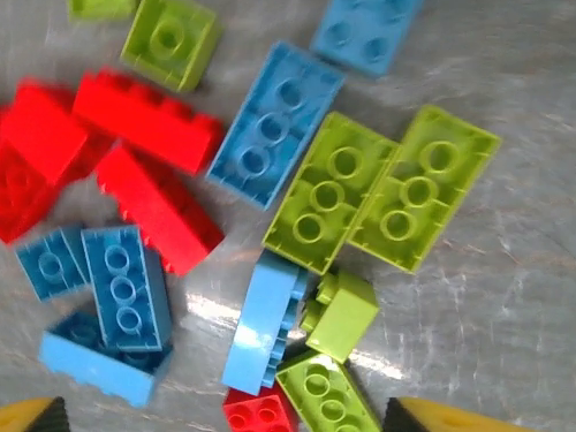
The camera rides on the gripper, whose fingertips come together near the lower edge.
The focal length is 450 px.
What would it take, sideways and vertically, for the arm to point at the chunky red block near [263, 419]?
A: right by 0.8 inches and down by 4.2 inches B: right by 0.8 inches and up by 4.2 inches

A

With 8 inches more along my pointing direction, would I still be short of the blue lego near [371, 10]?
A: No B: Yes

A

how far left-right is the light blue studded plastic brick near [128, 278] relative to the hand
A: right by 1.9 inches B: left by 1.9 inches

B

If we only count the gripper's forward direction, how far is the light blue studded plastic brick near [128, 278] from the fingertips?
A: 5.0 inches B: 10.8 inches

A

